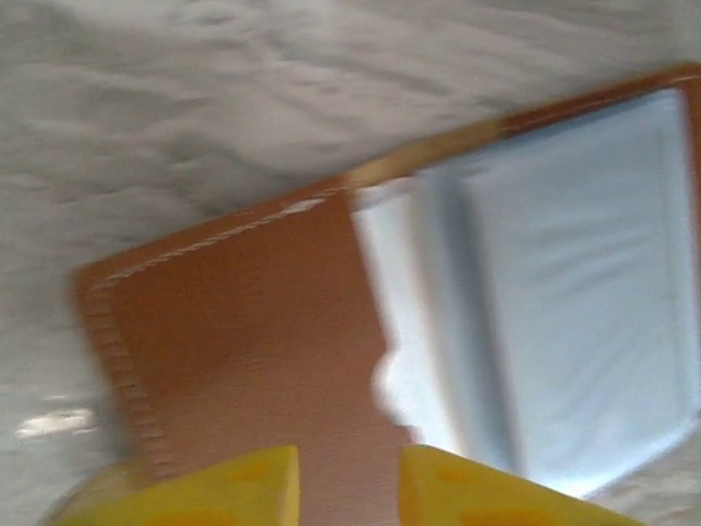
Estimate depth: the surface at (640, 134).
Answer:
approx. 140 mm
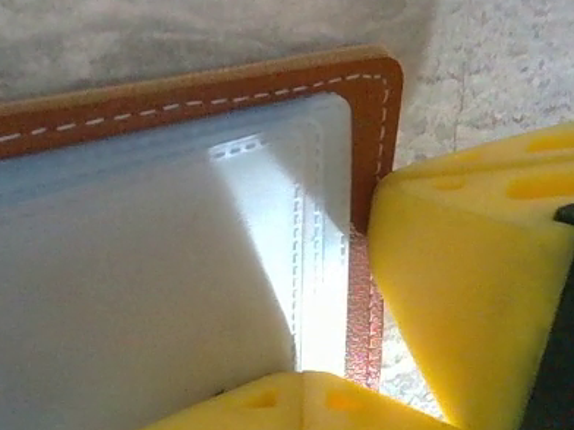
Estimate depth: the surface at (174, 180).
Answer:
approx. 68 mm
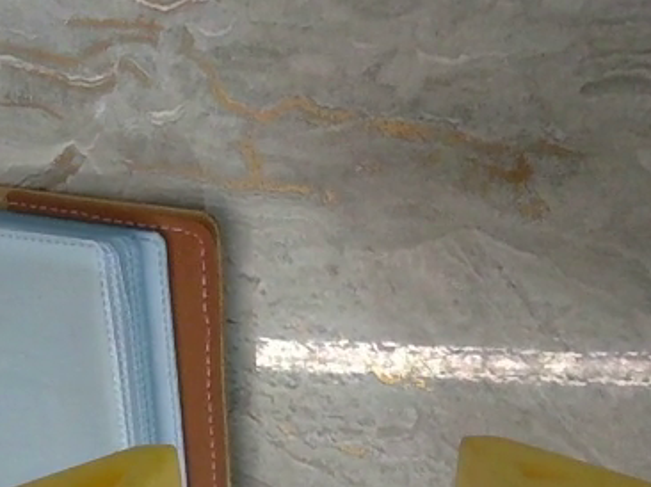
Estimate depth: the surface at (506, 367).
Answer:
approx. 135 mm
